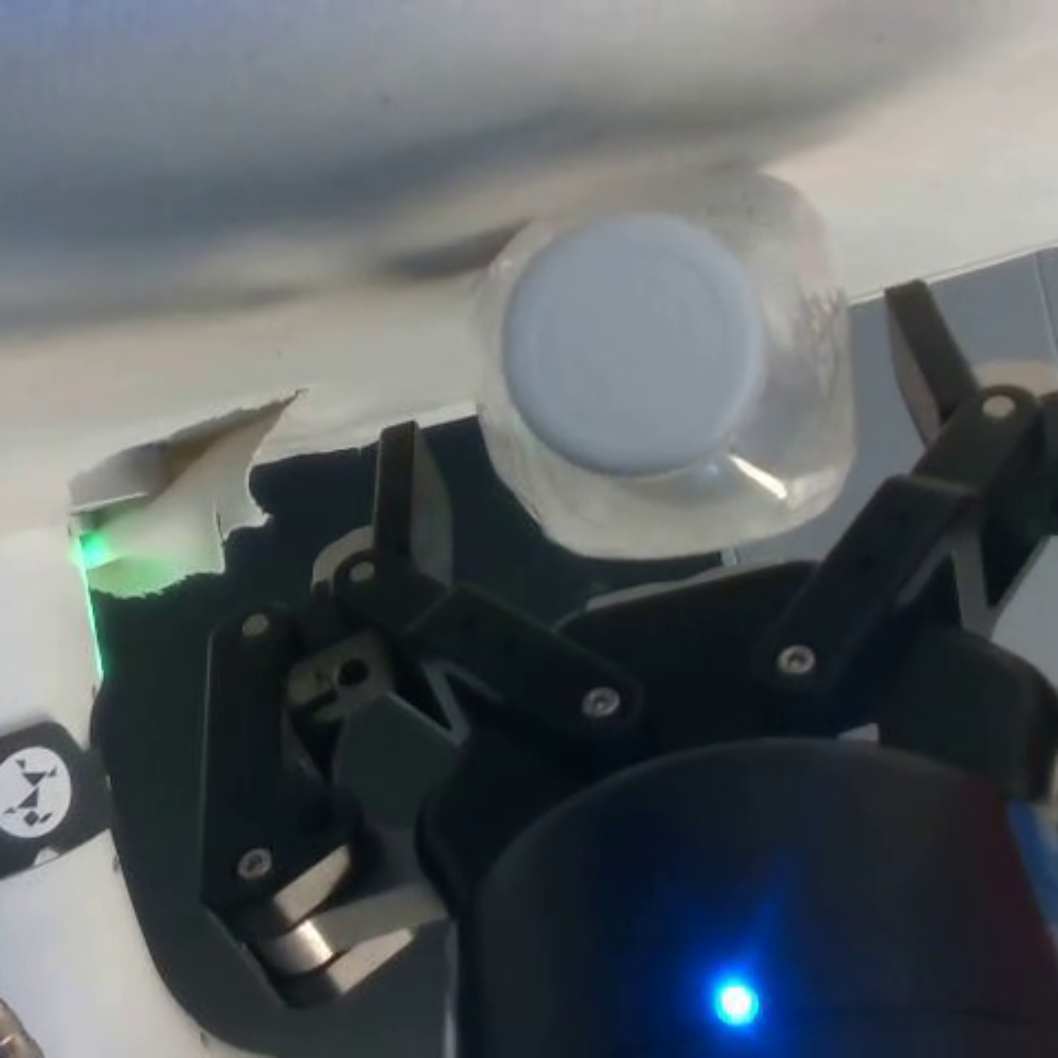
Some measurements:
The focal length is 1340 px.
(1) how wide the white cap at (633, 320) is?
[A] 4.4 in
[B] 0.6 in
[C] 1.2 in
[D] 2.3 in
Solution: C
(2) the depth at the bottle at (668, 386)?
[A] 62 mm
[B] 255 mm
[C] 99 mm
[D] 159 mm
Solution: D
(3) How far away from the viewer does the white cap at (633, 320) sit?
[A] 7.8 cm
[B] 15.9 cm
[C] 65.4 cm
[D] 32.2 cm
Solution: B
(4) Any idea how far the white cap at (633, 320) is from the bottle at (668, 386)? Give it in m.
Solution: 0.009 m
